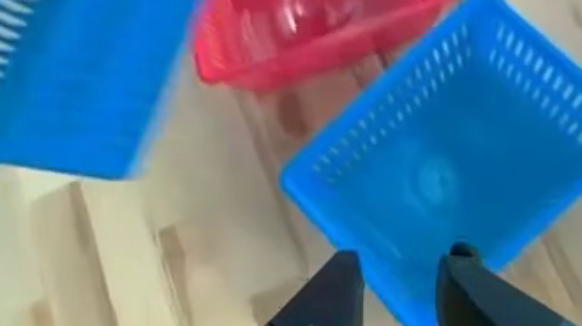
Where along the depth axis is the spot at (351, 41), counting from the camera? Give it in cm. 32.9 centimeters
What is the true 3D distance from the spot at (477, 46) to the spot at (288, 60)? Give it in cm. 11.3 centimeters
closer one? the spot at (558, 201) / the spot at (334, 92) the spot at (558, 201)
